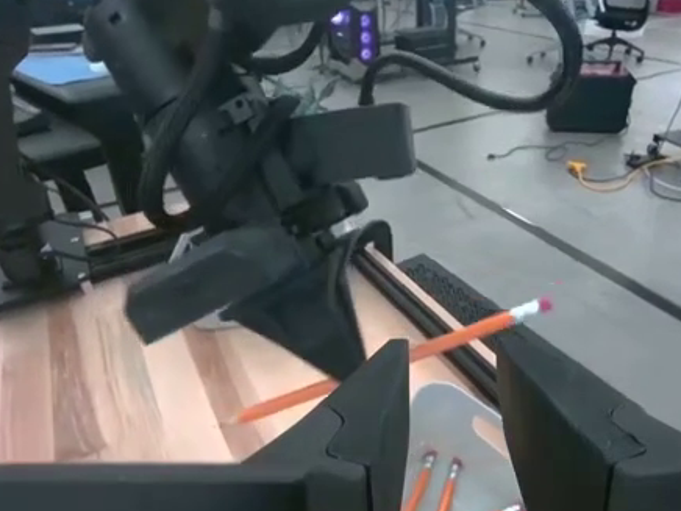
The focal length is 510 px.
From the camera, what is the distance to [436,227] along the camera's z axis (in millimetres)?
2469

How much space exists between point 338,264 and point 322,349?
1.75 inches

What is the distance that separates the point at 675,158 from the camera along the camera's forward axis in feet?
9.34

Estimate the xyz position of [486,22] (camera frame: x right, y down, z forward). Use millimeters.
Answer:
(1818, -2888, 6170)

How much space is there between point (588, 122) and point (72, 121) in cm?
322.2

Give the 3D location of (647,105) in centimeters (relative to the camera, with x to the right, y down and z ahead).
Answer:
(239.9, -117.9, 371.7)

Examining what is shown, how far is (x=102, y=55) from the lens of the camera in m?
0.24

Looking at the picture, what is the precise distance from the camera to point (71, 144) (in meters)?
1.01

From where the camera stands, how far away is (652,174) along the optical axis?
275.2 centimetres

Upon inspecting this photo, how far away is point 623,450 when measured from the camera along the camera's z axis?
5.6 centimetres

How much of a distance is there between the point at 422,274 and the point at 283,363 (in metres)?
0.61

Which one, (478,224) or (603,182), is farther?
(603,182)

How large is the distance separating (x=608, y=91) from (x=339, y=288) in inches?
141.27

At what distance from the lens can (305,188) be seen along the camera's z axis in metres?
0.24

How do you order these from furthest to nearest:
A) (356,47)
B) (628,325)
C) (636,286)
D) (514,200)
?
(356,47) > (514,200) > (636,286) > (628,325)

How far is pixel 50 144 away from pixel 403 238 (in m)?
1.64

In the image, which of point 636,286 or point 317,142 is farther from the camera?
point 636,286

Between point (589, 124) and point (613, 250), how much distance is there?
5.058 feet

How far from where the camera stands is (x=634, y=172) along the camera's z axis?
279.6cm

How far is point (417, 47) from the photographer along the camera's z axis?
4779 millimetres

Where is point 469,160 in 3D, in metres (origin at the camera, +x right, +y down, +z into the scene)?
(0.813, -0.597, 3.126)

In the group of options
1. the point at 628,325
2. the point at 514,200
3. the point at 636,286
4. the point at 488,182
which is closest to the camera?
the point at 628,325

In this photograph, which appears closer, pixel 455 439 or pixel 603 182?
pixel 455 439
